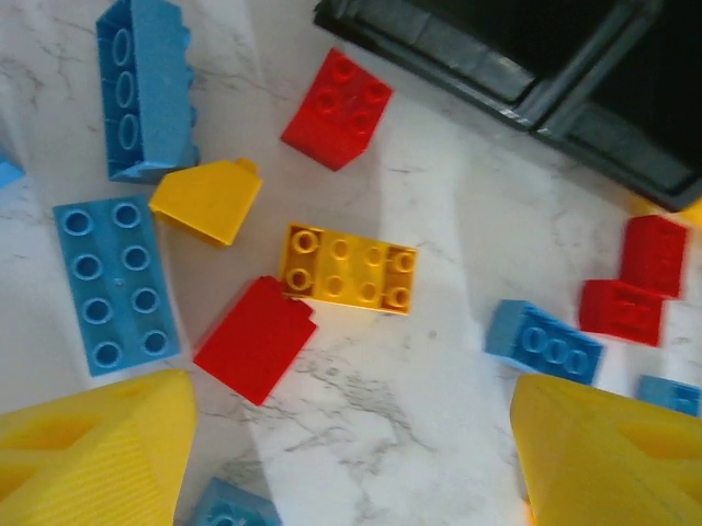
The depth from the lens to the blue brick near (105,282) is 6.1 in.
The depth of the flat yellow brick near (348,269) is 7.5 in.
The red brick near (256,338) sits 6.4 in from the camera.
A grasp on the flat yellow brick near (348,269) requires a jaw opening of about 1.2 in.
